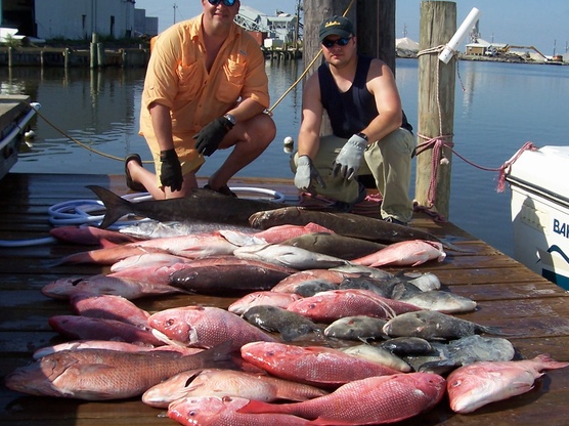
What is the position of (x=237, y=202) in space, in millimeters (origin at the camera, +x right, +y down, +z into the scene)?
(-348, -80, 5004)

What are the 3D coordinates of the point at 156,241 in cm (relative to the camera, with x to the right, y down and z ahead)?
(-84, 18, 440)

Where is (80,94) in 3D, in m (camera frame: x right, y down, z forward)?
(-9.19, -5.32, 30.23)

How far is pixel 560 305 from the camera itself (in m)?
3.86

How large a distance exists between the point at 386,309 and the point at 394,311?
1.8 inches

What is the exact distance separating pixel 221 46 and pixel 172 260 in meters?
2.26

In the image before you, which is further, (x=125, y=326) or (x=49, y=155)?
(x=49, y=155)

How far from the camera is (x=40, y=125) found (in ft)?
71.0

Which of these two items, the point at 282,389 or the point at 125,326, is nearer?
the point at 282,389

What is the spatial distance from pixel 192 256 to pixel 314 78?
85.6 inches

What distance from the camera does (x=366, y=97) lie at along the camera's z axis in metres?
5.52

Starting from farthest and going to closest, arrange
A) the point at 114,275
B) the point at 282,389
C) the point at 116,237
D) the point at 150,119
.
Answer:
the point at 150,119 → the point at 116,237 → the point at 114,275 → the point at 282,389

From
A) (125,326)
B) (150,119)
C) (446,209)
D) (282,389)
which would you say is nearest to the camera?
(282,389)

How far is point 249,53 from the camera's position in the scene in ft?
18.2

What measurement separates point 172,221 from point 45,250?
90 cm

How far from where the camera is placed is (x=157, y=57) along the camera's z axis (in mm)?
5285

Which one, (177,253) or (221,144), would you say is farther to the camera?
(221,144)

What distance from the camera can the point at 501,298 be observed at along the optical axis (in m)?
3.94

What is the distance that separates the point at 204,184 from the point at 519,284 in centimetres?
364

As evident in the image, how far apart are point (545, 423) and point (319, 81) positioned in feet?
12.0

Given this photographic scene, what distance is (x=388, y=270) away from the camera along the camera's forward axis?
431 centimetres

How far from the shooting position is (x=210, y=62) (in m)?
5.54

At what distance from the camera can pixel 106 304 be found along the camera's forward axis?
3.29 m
